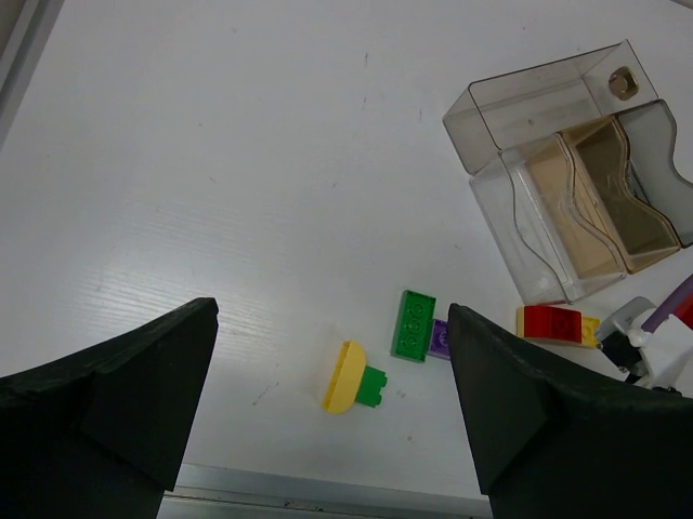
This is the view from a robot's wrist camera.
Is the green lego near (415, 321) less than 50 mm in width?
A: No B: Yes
B
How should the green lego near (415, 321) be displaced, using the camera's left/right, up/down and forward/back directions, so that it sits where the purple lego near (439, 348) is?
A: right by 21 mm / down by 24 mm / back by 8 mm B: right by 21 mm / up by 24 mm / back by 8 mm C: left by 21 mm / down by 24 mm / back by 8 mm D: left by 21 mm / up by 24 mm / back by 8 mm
A
